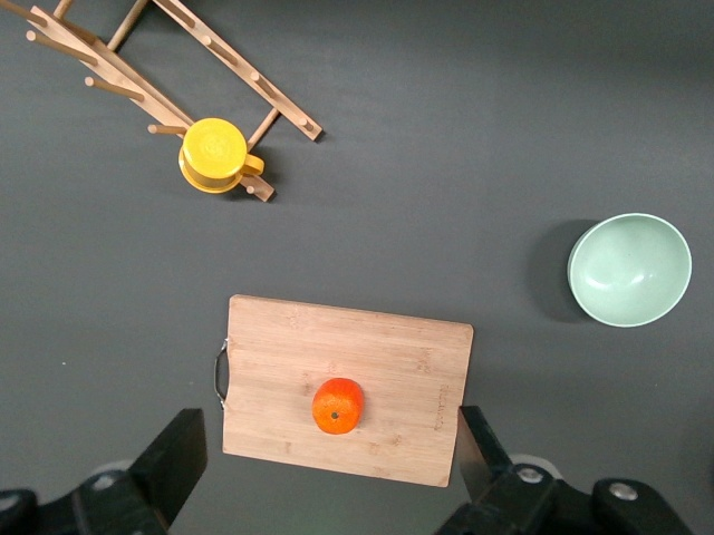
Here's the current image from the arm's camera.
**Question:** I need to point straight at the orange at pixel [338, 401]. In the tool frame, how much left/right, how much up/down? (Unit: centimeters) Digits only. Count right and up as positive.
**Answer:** (-1.8, -13.4)

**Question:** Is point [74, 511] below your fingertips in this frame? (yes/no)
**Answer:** yes

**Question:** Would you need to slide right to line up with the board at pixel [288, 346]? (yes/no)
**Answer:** no

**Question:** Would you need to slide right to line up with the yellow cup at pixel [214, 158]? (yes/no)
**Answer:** no

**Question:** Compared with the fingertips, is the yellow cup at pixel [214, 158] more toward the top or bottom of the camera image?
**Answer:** top

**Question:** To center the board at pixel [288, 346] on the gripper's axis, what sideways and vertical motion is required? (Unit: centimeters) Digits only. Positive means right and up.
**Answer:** (-9.0, -7.7)

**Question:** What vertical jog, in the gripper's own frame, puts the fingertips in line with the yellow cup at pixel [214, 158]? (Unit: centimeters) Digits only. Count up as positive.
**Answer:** 15.8

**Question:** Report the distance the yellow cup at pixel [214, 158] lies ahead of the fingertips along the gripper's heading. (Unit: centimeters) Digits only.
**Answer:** 31.6

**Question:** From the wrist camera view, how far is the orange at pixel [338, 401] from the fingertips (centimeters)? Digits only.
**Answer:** 39.4

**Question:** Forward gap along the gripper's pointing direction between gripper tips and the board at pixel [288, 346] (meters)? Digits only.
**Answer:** 0.428

